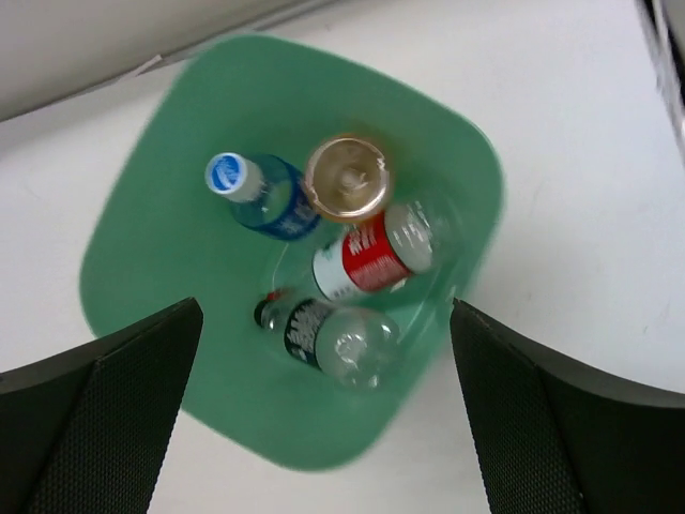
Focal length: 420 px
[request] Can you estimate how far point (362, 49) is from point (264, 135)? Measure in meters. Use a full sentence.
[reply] From point (264, 135) to point (362, 49) it is 0.256 m.
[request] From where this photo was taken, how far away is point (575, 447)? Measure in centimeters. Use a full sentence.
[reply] Point (575, 447) is at a depth of 7.1 cm.
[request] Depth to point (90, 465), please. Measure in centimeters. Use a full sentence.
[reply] Point (90, 465) appears at a camera distance of 8.7 cm.
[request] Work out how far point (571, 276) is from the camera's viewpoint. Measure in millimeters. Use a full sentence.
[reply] The z-distance from the camera to point (571, 276) is 433 mm.
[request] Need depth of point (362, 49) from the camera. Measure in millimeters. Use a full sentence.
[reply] From the viewpoint of this photo, point (362, 49) is 497 mm away.
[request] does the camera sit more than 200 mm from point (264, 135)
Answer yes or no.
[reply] yes
